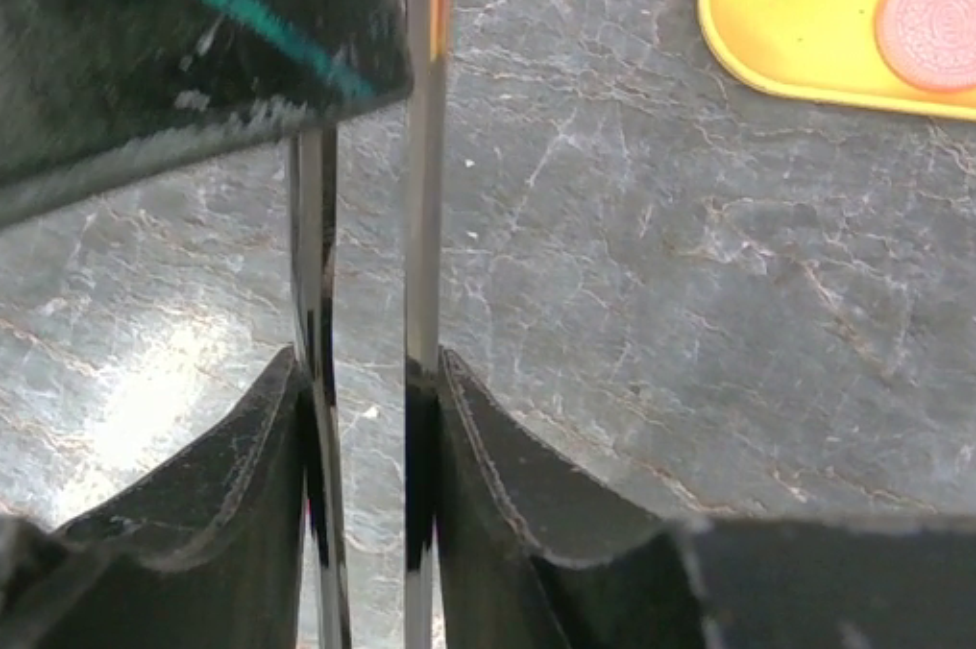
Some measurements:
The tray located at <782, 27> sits 22 centimetres from the gripper's fingertips.
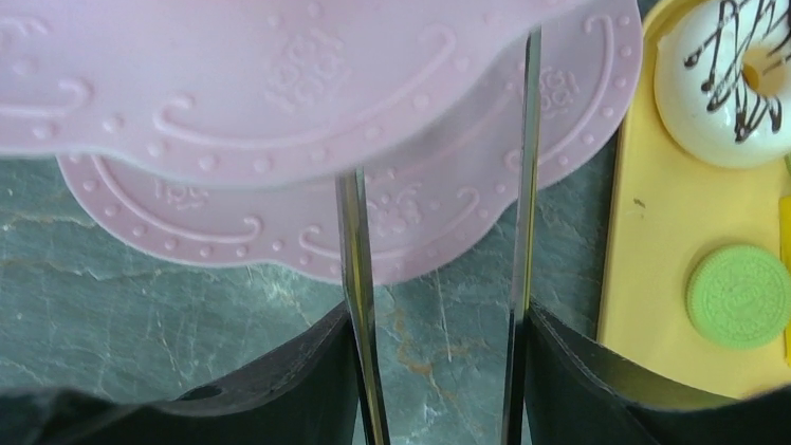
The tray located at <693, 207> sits 12 centimetres from the gripper's fingertips.
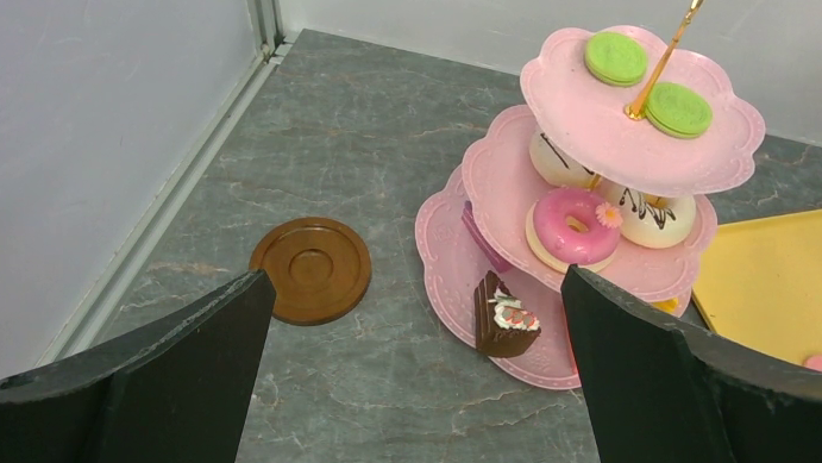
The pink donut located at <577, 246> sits 24 centimetres from the gripper's fingertips.
